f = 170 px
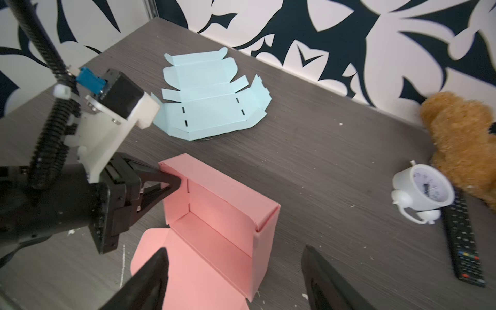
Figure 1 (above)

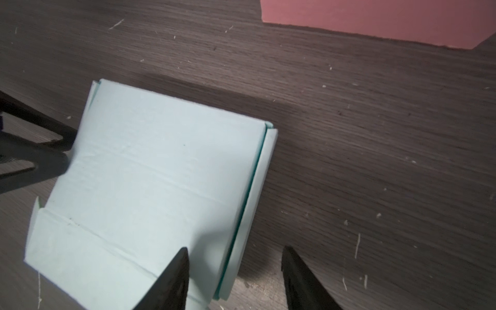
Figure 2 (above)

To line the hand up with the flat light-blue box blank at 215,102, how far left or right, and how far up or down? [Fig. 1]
Move the gripper 6.7 cm to the left and 0.1 cm up.
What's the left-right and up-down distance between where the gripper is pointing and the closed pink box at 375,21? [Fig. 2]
Move 9.1 cm to the right and 11.2 cm up.
